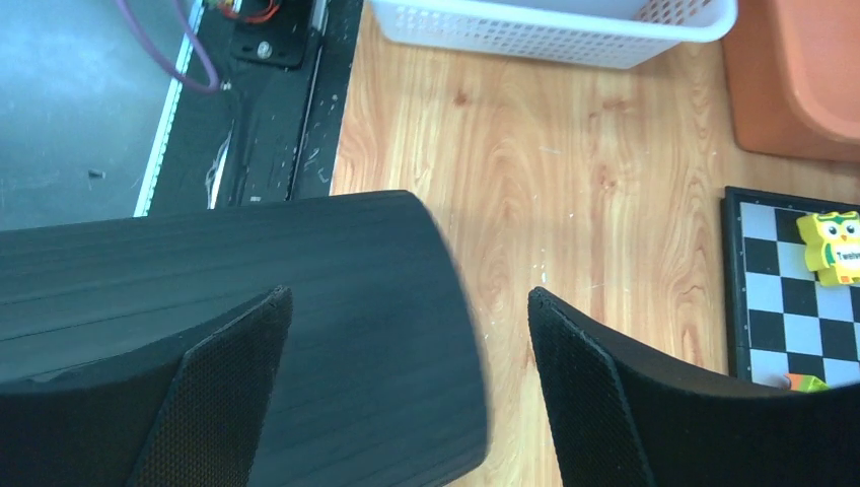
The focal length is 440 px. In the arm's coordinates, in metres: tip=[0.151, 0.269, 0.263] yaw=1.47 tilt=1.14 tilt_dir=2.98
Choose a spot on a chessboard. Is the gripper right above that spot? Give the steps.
Chessboard: at (792, 319)
Where the gripper would land: (396, 315)
Error right in the picture ≈ 0.385 m
Error up in the picture ≈ 0.018 m
Picture right, in the arm's axes = (cos(yaw), sin(yaw)) = (cos(1.47), sin(1.47)) = (0.101, 0.995)
Picture up, in the arm's axes = (-sin(yaw), cos(yaw)) = (-0.995, 0.101)
Move = error right × picture right + error up × picture up = 0.385 × (0.101, 0.995) + 0.018 × (-0.995, 0.101) = (0.021, 0.385) m
Goal = tip + move = (0.151, 0.269) + (0.021, 0.385) = (0.172, 0.654) m
Distance to move = √(0.021² + 0.385²) = 0.386 m
Lined up (within 0.02 m)? 0.386 ≥ 0.02, so no
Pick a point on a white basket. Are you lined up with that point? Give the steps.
White basket: at (598, 32)
Where the gripper would land: (396, 315)
Error right in the picture ≈ 0.167 m
Error up in the picture ≈ 0.241 m
Picture right, in the arm's axes = (cos(yaw), sin(yaw)) = (cos(1.47), sin(1.47)) = (0.101, 0.995)
Picture up, in the arm's axes = (-sin(yaw), cos(yaw)) = (-0.995, 0.101)
Move = error right × picture right + error up × picture up = 0.167 × (0.101, 0.995) + 0.241 × (-0.995, 0.101) = (-0.223, 0.191) m
Goal = tip + move = (0.151, 0.269) + (-0.223, 0.191) = (-0.072, 0.460) m
Distance to move = √((-0.223)² + 0.191²) = 0.294 m
Lined up (within 0.02 m)? 0.294 ≥ 0.02, so no
